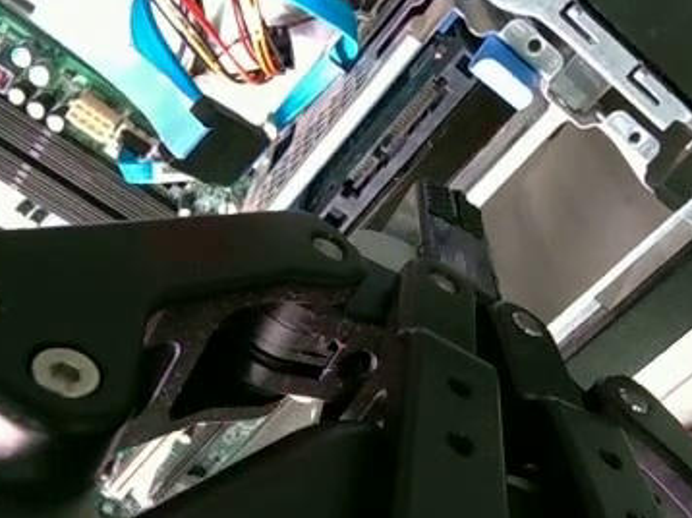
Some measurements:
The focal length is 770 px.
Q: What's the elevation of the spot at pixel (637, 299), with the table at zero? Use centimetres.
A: The spot at pixel (637, 299) is 16.4 centimeters above the table.
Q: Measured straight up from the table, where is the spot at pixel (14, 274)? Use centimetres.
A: Measured up from the table, the spot at pixel (14, 274) is at 26.1 centimeters.
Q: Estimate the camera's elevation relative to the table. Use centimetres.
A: The camera is 33.1 centimeters above the table.
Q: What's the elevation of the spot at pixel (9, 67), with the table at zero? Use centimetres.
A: The spot at pixel (9, 67) is 0.0 centimeters above the table.
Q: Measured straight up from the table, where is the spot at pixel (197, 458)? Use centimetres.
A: Relative to the table, the height of the spot at pixel (197, 458) is 0.0 centimeters.
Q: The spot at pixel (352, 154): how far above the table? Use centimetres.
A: The spot at pixel (352, 154) is 13.6 centimeters above the table.
